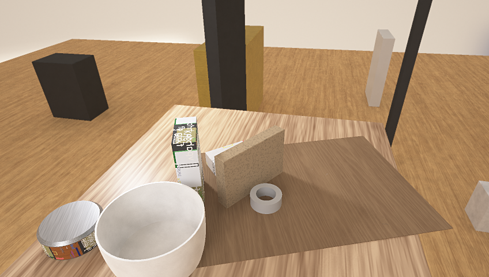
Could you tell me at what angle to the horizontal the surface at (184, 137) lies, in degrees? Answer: 0°.
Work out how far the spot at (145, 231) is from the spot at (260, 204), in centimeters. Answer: 17.5 cm.
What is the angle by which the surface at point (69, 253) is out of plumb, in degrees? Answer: 0°.
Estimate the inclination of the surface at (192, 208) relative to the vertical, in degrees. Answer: 6°.
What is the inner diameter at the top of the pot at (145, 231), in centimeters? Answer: 12.7 cm.
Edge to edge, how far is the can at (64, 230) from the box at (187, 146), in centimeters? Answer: 11.1 cm.
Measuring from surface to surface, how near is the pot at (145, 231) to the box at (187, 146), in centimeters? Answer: 1.0 cm.
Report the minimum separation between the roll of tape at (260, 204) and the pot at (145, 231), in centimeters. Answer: 8.8 cm.
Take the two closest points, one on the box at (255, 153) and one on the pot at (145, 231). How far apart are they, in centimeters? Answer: 5.2 cm.
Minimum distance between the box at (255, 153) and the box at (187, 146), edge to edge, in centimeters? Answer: 2.3 cm.
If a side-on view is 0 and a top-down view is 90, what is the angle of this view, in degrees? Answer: 32°.
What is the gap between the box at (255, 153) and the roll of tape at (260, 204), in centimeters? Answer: 0.7 cm.
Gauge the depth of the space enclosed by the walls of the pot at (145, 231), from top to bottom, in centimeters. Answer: 6.8 cm.
